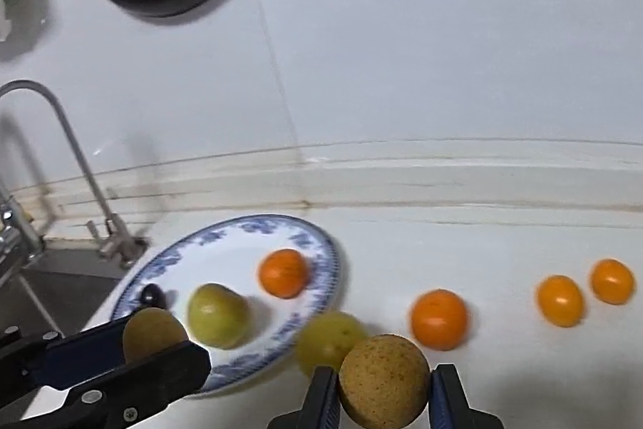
Suppose you list the objects from nearest to farthest relative to the camera. Is the tiny orange at <438, 318> listed earlier than the faucet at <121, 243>? Answer in JSON. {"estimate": "yes"}
If the robot collected items in top-down order as shown in the photo, which of the faucet or the tiny orange at <438, 318> would be collected earlier? Answer in JSON. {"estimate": "the faucet"}
Which would a tape measure from the camera show a bigger reading for, the faucet or the yellow-green fruit at <383, 375>? Answer in JSON. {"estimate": "the faucet"}
By the rule that equal-sized things look smaller with distance, which of two equal-sized objects at these positions would seem largest, the tiny orange at <438, 318> or the yellow-green fruit at <383, 375>? Answer in JSON. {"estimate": "the yellow-green fruit"}
Suppose the image is cut down the middle and the two halves trade places. Would the part of the white plate at <224, 253> then sit in the left-hand half? Answer in JSON. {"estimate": "no"}
